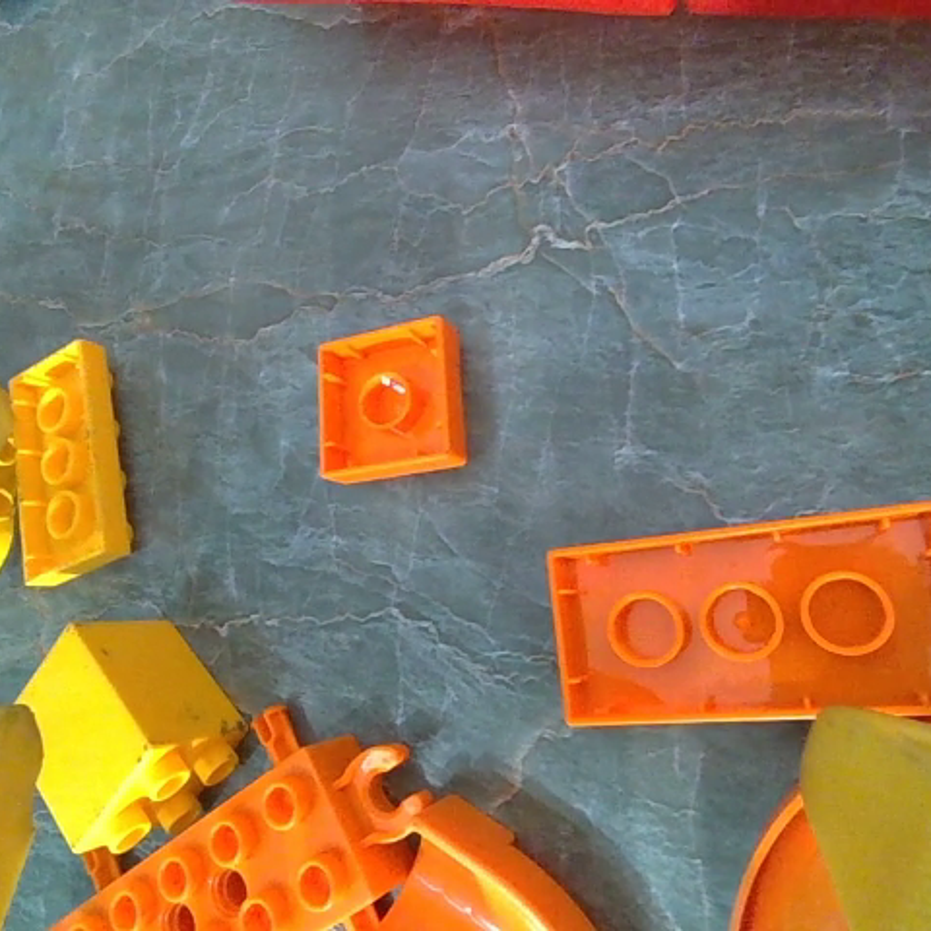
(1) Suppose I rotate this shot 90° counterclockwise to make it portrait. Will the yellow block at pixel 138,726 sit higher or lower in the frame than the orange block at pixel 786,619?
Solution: lower
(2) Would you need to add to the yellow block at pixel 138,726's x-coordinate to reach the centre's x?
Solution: yes
